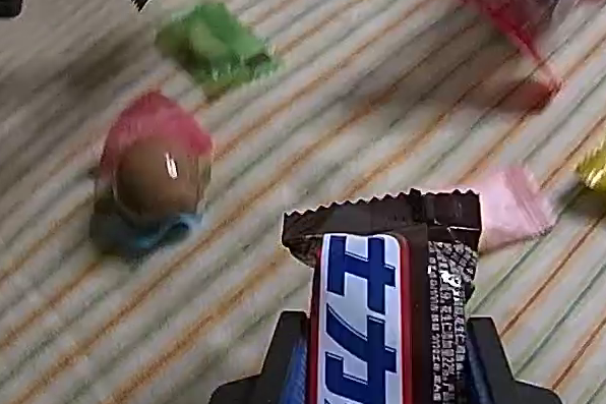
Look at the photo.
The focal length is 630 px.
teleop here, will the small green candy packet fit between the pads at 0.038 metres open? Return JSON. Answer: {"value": true}
